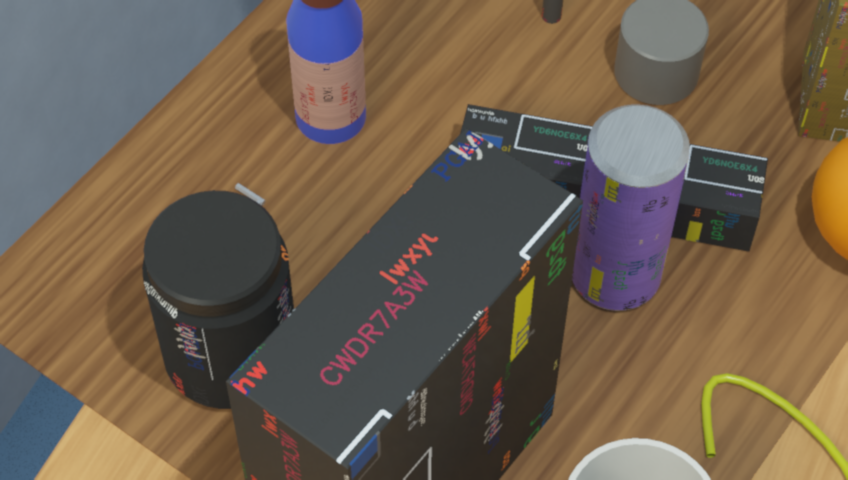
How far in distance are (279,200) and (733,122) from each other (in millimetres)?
285

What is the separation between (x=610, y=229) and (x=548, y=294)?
0.120 meters

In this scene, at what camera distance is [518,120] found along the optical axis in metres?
1.040

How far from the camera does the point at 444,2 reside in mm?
1138

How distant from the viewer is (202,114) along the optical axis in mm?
1089

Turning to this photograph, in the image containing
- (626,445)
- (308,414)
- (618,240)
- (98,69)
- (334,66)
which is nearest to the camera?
(308,414)

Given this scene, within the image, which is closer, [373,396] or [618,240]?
[373,396]

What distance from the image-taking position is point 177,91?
3.603 feet

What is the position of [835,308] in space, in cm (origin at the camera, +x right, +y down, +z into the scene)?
(23.8, 4.0, 101.5)

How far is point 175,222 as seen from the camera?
35.71 inches

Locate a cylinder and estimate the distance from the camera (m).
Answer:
[660, 50], 1.059 m

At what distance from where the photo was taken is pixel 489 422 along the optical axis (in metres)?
0.872

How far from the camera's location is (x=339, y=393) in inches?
29.20

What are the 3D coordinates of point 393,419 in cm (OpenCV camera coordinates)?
(-1.3, 7.6, 73.8)

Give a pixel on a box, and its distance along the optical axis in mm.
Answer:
(422, 335), 757 mm

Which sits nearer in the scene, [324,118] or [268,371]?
[268,371]

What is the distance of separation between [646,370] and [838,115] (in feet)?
0.670

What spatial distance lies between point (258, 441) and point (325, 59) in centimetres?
30.3

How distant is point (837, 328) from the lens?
39.67 inches
